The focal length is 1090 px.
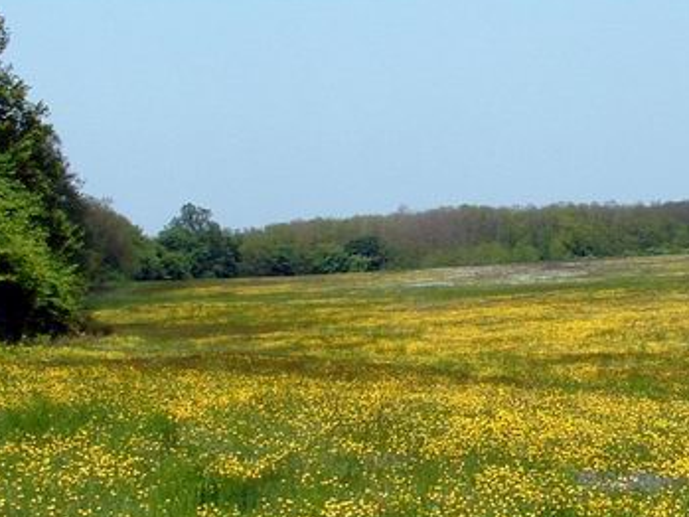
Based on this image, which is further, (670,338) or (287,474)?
(670,338)

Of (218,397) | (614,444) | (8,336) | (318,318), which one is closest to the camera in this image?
(614,444)

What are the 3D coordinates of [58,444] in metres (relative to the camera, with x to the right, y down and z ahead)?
(-3.12, 2.06, 12.61)

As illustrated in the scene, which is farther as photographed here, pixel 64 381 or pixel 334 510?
pixel 64 381

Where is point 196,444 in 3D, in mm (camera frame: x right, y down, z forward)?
(-1703, 2193, 13166)

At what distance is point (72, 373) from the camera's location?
22316 mm

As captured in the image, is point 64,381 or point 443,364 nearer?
point 64,381

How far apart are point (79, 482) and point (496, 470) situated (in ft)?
13.6

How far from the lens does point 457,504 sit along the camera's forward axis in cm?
991

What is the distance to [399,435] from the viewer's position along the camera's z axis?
46.8 feet

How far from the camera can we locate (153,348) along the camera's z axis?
142 ft

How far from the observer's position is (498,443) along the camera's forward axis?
13.6 metres

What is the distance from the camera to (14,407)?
1534cm

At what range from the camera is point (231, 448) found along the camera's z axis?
13.0m

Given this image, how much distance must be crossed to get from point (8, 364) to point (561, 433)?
592 inches

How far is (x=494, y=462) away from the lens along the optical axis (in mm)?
12407

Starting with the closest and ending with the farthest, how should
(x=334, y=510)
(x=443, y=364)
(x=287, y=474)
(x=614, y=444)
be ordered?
(x=334, y=510), (x=287, y=474), (x=614, y=444), (x=443, y=364)

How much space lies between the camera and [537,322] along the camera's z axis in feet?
171

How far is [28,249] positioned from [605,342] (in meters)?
21.0

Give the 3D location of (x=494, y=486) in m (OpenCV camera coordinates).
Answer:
(1.49, 2.26, 10.66)

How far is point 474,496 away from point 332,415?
5.94 m

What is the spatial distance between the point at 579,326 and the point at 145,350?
18693mm

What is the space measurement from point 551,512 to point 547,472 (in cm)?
188
